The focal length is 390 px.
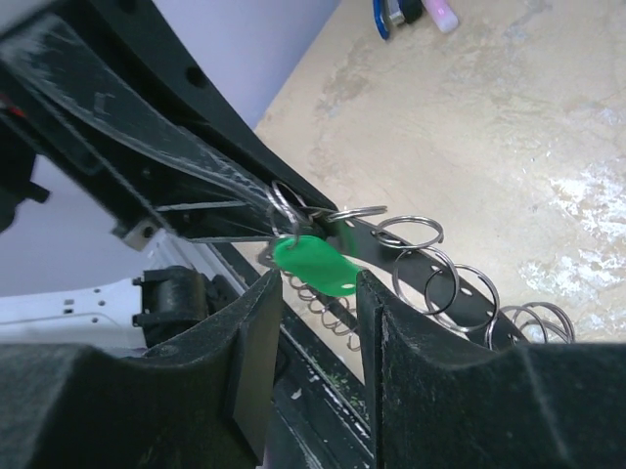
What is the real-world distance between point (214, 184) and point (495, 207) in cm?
32.0

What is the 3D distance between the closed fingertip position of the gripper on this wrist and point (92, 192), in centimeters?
10.4

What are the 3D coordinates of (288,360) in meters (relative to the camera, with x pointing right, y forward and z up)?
(-0.038, 0.461, -0.145)

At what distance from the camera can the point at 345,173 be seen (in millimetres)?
519

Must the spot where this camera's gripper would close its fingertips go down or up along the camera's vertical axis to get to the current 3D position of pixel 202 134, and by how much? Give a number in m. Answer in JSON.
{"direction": "up", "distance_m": 0.057}

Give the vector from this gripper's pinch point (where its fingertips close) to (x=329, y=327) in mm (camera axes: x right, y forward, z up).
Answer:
(12, 297, -87)

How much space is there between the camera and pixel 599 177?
1.102 ft

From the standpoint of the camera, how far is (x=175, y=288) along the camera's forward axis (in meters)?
0.417

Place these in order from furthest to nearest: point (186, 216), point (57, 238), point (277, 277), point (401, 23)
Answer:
1. point (57, 238)
2. point (401, 23)
3. point (186, 216)
4. point (277, 277)

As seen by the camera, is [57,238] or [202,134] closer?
[202,134]

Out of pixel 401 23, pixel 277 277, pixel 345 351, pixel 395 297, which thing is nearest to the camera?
pixel 395 297

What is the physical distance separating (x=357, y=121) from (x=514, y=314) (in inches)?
13.09

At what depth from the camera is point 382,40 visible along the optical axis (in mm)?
569

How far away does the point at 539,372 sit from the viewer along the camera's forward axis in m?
0.032

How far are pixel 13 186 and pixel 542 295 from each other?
393 mm

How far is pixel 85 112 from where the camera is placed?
0.127m

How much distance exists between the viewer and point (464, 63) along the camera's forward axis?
18.37 inches

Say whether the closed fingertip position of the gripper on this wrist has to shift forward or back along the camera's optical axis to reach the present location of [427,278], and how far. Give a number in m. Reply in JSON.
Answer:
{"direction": "back", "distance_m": 0.027}

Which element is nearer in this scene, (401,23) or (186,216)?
(186,216)

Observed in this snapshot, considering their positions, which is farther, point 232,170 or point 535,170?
point 535,170

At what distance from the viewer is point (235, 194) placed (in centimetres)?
15.3

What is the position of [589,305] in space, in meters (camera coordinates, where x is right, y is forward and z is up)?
(0.219, 0.308, -0.053)

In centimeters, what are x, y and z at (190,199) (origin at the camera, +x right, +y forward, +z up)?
(-5.6, 16.7, 1.7)

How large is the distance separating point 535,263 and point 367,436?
228mm

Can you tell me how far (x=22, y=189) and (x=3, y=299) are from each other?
0.216m

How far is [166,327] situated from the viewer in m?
0.395
